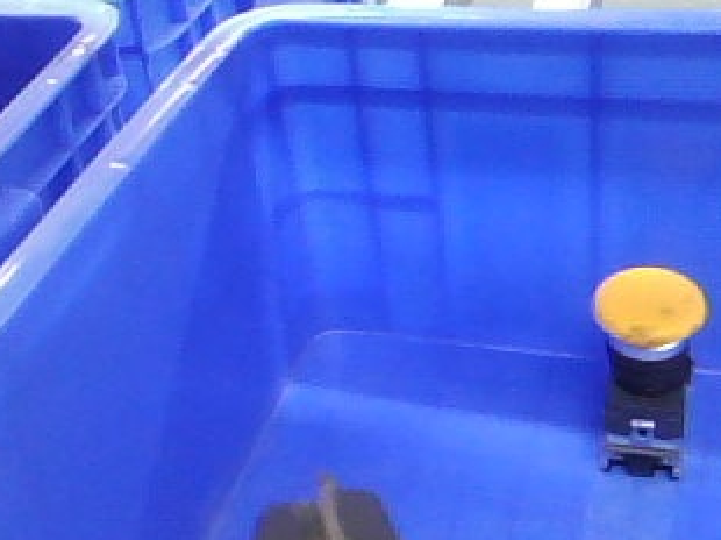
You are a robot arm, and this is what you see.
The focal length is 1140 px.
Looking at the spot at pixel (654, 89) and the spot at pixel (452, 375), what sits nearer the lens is the spot at pixel (654, 89).
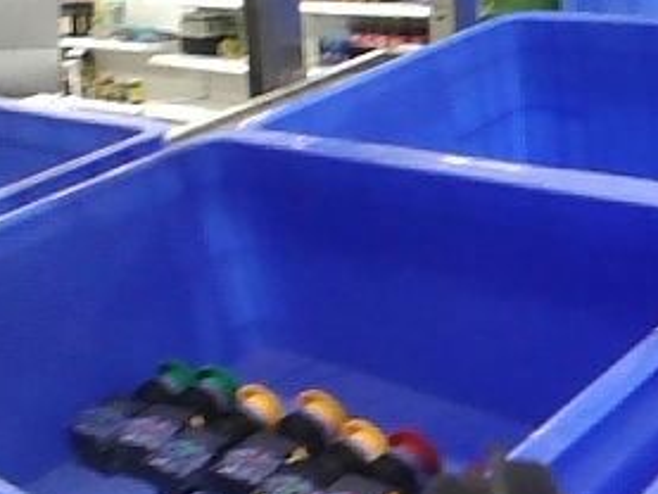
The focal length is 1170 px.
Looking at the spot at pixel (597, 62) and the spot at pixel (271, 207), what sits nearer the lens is the spot at pixel (271, 207).
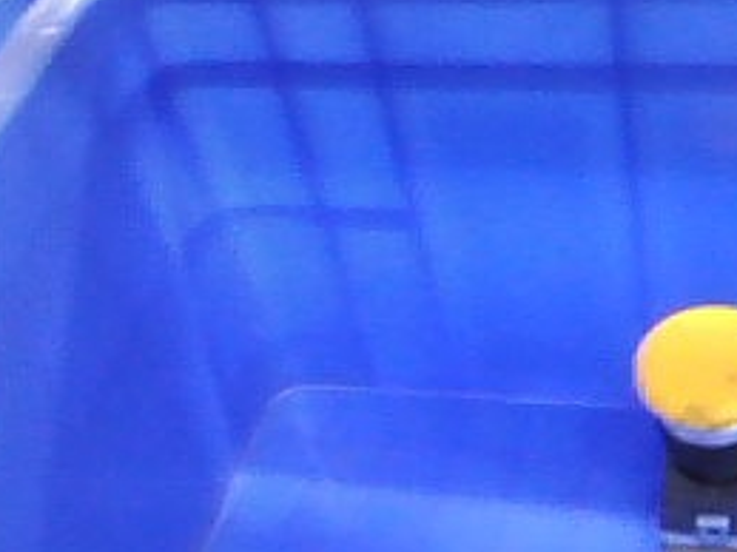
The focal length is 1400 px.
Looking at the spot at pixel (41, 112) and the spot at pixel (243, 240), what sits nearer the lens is the spot at pixel (41, 112).
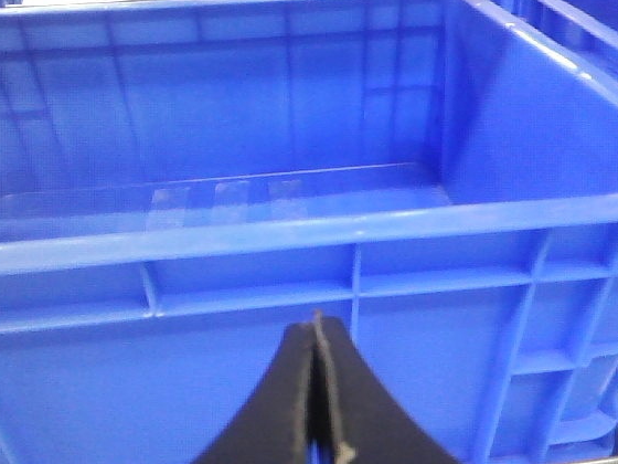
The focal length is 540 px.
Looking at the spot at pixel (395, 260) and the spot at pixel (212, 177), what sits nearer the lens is the spot at pixel (395, 260).
